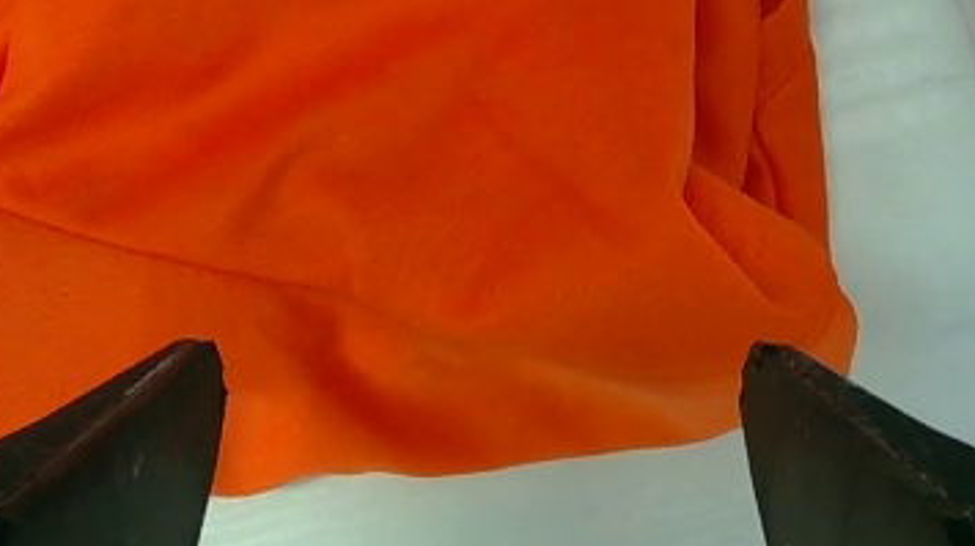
Prompt: gripper pushed 5 cm where it points... still short of the orange cloth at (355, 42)?
Response: yes

Prompt: Where does the orange cloth sit laterally compared with the fingertips? A rough figure will do.
Response: left: 2 cm

